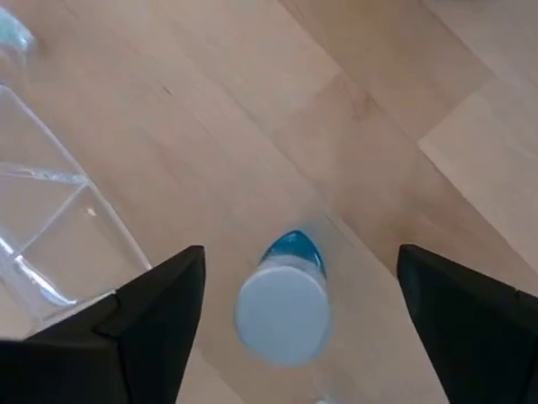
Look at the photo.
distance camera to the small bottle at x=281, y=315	82 mm
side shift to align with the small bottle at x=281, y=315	8 mm left
